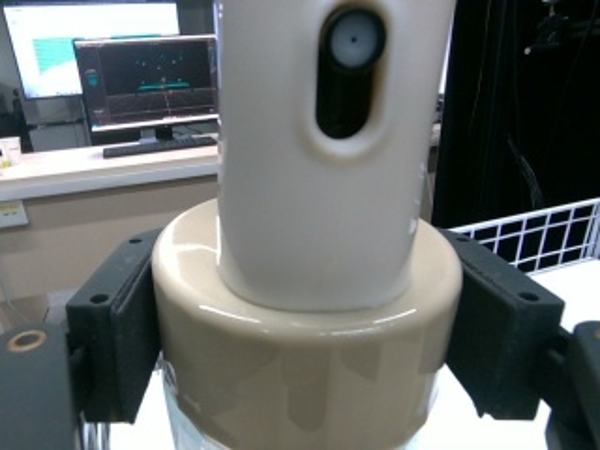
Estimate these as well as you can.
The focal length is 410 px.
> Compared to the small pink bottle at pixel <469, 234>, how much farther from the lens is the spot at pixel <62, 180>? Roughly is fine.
I can't see the small pink bottle here.
